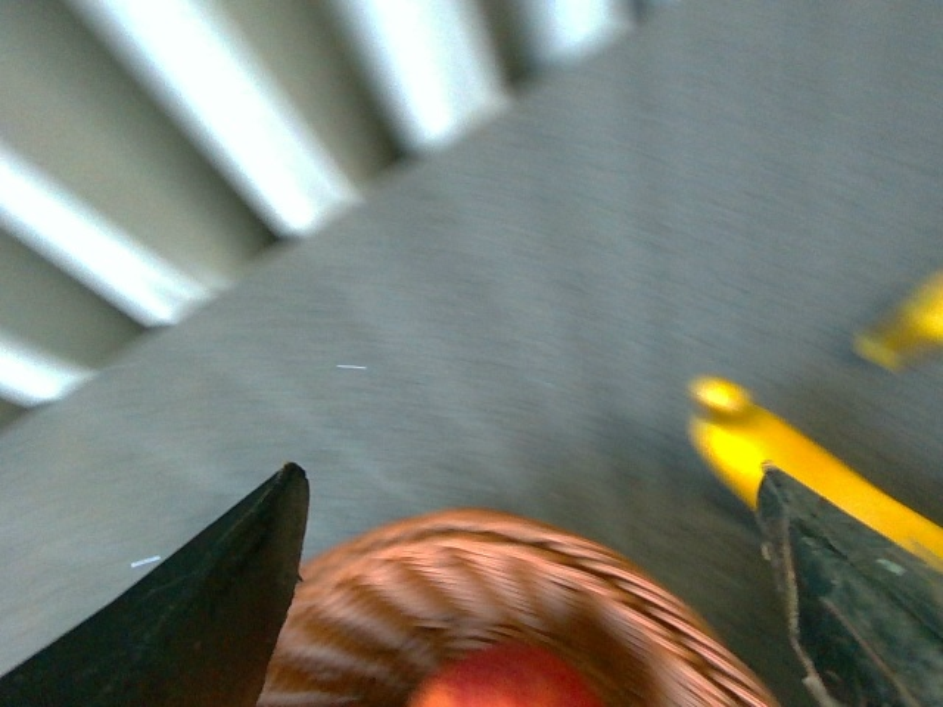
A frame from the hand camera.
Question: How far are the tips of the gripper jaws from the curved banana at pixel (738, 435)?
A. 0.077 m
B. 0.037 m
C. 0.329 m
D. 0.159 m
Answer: D

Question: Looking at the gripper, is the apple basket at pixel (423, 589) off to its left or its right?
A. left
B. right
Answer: A

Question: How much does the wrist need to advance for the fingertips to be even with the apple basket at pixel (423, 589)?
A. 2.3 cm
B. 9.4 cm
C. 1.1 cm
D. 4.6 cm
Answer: B

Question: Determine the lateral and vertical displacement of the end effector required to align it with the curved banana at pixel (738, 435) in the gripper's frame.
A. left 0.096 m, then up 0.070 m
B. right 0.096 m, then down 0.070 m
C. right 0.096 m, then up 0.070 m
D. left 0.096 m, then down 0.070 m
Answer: B

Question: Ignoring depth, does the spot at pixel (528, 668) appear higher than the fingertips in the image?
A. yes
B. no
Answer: B

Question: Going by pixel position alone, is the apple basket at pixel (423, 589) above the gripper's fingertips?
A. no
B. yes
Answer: A

